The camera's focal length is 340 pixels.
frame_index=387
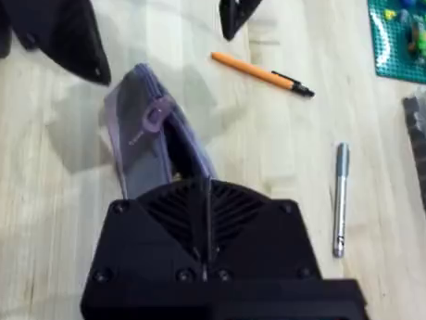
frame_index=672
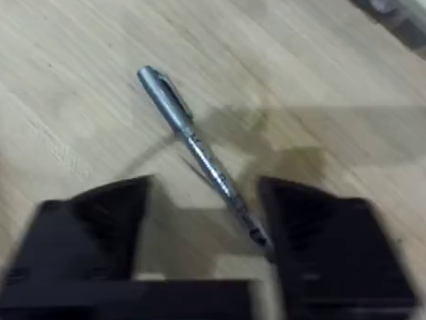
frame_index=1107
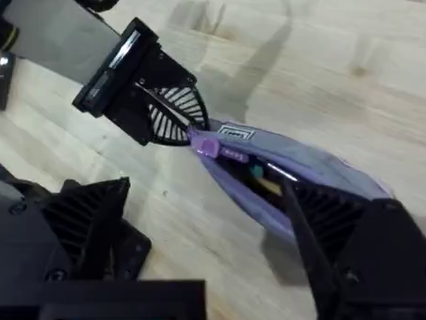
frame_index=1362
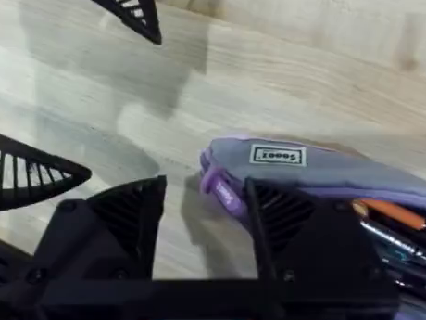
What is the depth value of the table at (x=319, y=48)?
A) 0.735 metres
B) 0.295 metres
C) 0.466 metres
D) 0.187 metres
B
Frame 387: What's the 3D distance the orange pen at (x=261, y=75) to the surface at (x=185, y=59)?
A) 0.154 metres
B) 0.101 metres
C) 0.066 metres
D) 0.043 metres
B
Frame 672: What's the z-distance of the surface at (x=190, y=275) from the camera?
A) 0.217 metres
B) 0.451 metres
A
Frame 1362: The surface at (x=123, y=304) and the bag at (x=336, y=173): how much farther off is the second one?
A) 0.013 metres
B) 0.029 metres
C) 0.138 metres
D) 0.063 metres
C
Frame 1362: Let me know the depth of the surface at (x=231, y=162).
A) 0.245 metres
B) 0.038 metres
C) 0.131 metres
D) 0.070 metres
A
